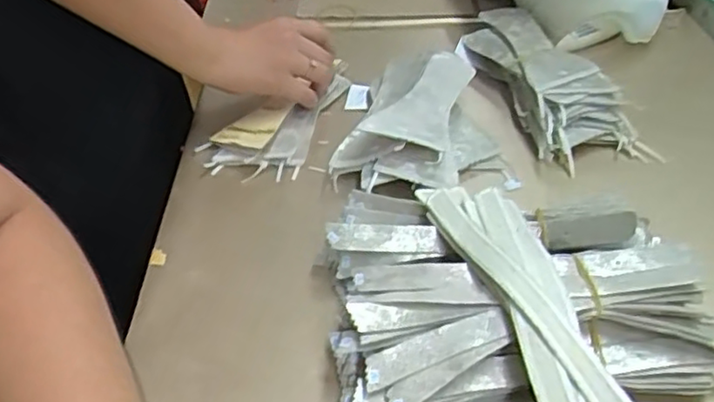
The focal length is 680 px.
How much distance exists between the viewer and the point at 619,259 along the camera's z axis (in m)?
0.403

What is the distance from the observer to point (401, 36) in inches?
30.29

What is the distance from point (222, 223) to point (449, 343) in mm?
221

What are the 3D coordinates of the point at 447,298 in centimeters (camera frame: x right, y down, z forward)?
(5.3, 5.6, 39.2)

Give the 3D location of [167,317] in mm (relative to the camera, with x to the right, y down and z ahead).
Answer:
(-122, 75, 437)

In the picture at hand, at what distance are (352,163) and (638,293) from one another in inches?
9.48

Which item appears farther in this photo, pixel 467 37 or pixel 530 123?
pixel 467 37

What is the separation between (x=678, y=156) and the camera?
544 millimetres

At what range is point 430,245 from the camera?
44.4 cm

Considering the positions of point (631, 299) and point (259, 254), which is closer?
point (631, 299)

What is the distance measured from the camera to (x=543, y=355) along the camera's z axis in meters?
0.351

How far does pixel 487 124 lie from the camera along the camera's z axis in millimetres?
591

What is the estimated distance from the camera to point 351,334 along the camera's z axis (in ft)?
1.259

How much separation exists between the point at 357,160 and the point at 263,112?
4.26 inches

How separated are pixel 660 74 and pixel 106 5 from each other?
0.489 metres

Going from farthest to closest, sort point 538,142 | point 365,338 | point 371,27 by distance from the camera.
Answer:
1. point 371,27
2. point 538,142
3. point 365,338

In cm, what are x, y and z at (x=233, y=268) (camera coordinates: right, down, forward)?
(-8.6, 4.7, 47.3)

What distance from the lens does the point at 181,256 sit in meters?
0.483

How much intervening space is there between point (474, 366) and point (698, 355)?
126mm

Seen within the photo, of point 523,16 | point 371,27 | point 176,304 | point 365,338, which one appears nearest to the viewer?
point 365,338

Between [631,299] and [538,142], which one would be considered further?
[538,142]

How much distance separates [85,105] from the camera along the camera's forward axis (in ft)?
1.733

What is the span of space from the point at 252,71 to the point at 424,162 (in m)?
0.166
